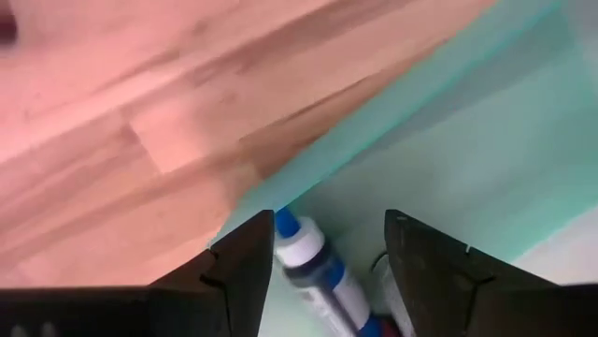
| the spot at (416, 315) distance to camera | 8 cm |
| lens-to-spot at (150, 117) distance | 17 cm |
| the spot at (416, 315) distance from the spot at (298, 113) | 12 cm |
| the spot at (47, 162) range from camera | 16 cm |
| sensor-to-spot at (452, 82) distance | 18 cm |
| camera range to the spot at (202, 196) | 18 cm |
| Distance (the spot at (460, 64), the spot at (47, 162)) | 24 cm |
